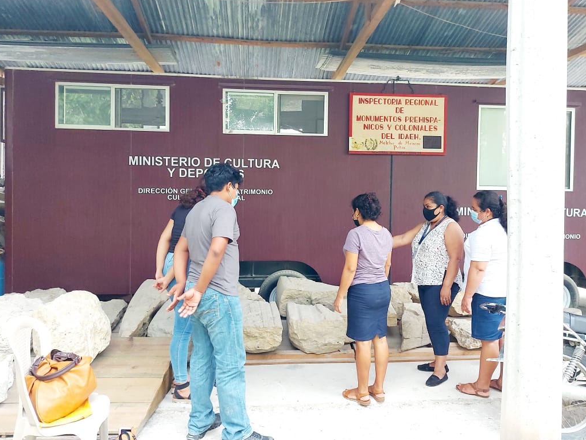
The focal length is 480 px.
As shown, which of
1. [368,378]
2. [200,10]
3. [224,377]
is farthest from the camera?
[200,10]

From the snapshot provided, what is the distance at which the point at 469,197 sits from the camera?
5627 millimetres

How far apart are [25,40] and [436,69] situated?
4.82 meters

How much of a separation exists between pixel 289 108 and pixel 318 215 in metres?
1.28

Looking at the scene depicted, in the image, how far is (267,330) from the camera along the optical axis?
13.3ft

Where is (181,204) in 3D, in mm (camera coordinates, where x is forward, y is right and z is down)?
(3424, -793, -113)

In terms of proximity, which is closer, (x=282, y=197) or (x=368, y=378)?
(x=368, y=378)

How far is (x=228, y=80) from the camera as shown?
532 cm

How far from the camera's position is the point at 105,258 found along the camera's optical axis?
5.31m

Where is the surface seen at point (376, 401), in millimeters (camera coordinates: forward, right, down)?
(3452, 605, 1304)

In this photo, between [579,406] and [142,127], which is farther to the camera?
[142,127]

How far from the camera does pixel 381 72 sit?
17.9 feet

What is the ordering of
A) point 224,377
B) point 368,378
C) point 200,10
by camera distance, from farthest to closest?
point 200,10, point 368,378, point 224,377

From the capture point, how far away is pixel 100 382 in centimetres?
334

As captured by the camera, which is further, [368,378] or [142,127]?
[142,127]

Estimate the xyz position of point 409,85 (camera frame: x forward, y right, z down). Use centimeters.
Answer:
(553, 137, -157)

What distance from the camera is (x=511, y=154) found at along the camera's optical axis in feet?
8.00

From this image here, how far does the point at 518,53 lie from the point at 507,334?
144 centimetres

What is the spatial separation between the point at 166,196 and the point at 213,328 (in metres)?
2.92

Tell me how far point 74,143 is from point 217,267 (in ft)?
11.3

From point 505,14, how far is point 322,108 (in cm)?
228

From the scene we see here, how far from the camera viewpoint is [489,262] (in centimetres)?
343

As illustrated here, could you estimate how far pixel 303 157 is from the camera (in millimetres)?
5468
